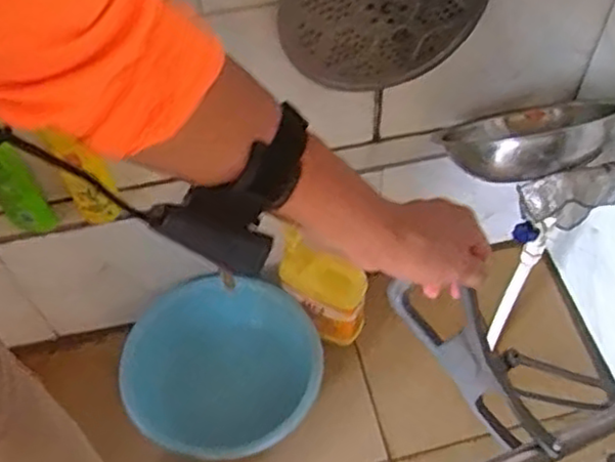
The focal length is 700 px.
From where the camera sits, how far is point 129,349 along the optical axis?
1229 millimetres

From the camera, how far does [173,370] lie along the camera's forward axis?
1.20m

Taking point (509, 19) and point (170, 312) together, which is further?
point (170, 312)

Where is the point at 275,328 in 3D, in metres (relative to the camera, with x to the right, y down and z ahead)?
(-0.055, 0.174, 1.252)

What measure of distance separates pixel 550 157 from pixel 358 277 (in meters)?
0.35

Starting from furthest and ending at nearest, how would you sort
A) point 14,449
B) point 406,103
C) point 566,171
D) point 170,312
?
1. point 170,312
2. point 406,103
3. point 566,171
4. point 14,449

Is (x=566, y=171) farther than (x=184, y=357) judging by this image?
No

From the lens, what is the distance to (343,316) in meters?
1.21

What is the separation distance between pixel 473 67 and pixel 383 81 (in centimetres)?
15.0

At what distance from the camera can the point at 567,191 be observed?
948 millimetres

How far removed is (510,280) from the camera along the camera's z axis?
1.11m

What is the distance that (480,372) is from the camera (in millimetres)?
525

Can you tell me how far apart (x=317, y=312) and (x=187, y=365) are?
0.786 ft

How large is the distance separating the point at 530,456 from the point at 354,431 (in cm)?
71.5

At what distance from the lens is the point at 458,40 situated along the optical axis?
3.210 ft

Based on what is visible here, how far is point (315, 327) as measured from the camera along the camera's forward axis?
3.973ft

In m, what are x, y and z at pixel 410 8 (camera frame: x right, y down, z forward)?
(0.137, -0.287, 0.944)

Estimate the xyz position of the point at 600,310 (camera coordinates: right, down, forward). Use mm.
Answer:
(530, 143, 1225)

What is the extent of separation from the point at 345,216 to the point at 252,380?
2.544 feet

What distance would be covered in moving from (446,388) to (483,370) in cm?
88.5

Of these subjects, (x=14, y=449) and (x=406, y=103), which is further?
(x=406, y=103)

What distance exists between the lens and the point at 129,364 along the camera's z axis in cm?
120.4

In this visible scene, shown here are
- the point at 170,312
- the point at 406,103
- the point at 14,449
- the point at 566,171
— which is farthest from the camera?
the point at 170,312
